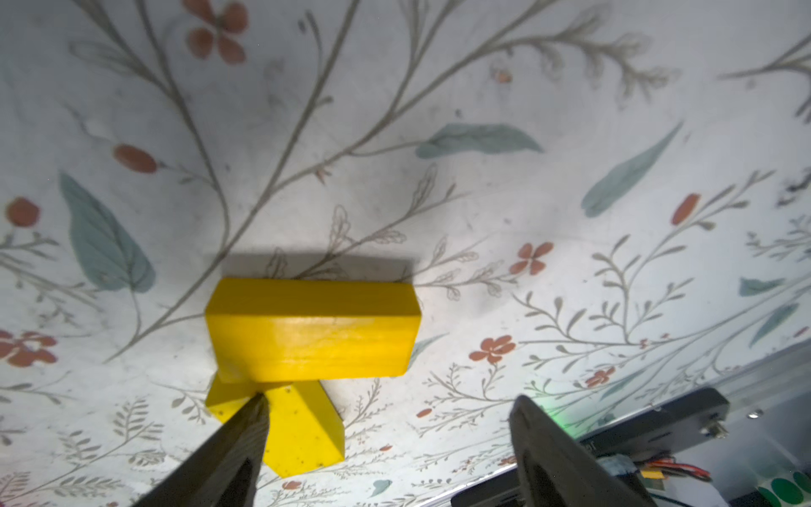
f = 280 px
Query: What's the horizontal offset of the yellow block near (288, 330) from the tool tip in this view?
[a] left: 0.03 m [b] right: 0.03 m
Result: [a]
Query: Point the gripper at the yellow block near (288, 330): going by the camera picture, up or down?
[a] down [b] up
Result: [b]
